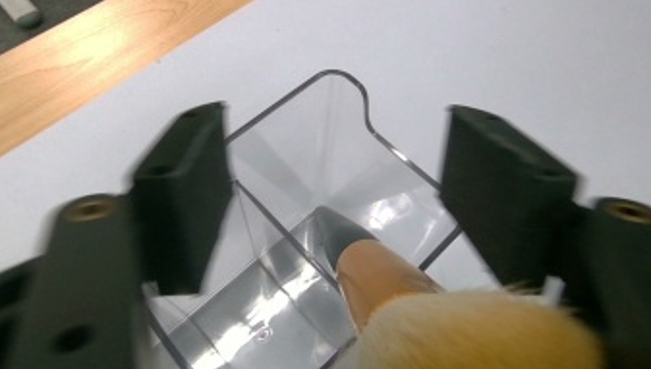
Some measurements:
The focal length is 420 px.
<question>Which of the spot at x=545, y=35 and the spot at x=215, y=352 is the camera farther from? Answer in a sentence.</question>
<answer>The more distant is the spot at x=545, y=35.</answer>
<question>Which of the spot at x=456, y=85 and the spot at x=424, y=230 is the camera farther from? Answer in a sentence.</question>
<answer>The more distant is the spot at x=456, y=85.</answer>
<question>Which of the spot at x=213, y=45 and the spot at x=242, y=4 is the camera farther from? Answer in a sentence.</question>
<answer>The more distant is the spot at x=242, y=4.</answer>
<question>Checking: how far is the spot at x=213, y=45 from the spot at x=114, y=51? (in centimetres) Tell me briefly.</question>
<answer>Somewhere around 7.8 centimeters.</answer>
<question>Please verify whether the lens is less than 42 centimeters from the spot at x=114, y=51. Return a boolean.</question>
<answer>true</answer>
